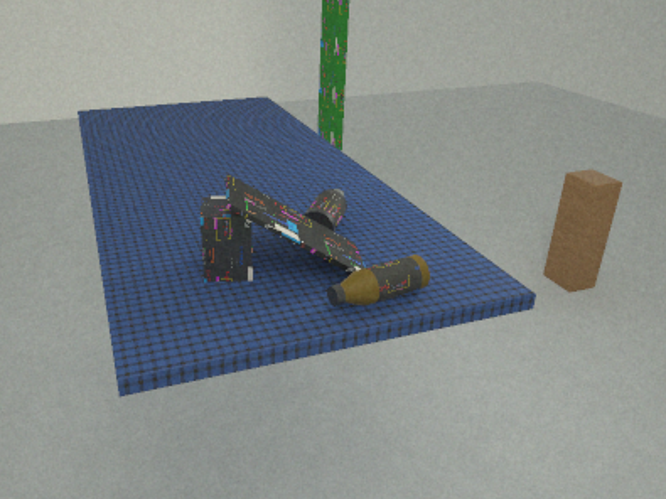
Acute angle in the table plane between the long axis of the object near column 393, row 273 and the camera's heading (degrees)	56
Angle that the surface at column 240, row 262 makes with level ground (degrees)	90
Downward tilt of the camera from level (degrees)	28
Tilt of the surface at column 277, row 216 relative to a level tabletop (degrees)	32
